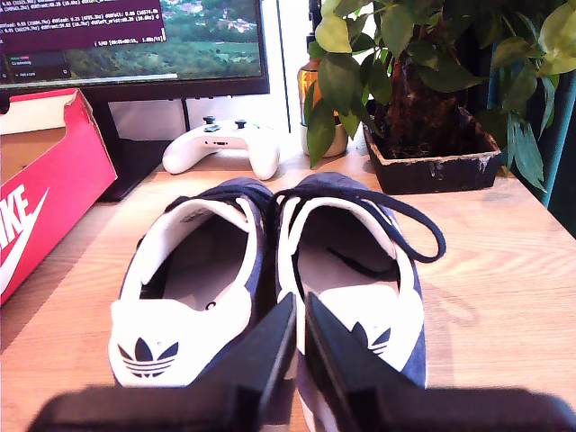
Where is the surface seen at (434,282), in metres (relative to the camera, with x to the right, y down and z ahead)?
(0.112, 0.053, 0.328)

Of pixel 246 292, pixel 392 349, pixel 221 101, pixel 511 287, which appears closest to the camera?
pixel 392 349

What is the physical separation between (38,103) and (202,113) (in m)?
0.224

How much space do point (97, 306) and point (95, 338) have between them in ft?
0.122

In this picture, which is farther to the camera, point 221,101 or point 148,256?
point 221,101

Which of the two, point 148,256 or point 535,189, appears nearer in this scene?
point 148,256

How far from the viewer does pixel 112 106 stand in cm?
62.3

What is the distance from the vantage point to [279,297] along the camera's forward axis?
22.3 cm

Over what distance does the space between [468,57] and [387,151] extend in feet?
0.415

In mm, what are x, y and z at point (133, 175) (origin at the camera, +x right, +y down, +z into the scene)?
(-208, -52, 534)

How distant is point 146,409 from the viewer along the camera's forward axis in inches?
2.12

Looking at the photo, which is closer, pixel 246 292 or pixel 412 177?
pixel 246 292

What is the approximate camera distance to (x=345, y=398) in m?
0.075

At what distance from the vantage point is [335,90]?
41.8 cm

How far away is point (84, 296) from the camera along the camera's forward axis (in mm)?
346

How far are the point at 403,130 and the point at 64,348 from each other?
0.399 meters

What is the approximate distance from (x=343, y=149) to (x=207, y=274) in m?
0.300

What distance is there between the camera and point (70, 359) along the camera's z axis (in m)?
0.289

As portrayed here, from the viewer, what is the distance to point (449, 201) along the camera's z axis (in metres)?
0.430

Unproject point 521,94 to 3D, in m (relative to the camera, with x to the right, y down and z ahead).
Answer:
(0.201, -0.108, 0.363)

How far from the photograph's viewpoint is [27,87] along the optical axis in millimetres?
470

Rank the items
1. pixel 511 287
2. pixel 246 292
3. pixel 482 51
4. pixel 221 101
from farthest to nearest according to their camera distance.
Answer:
pixel 221 101 > pixel 482 51 > pixel 511 287 > pixel 246 292

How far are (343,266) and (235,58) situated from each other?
246 millimetres
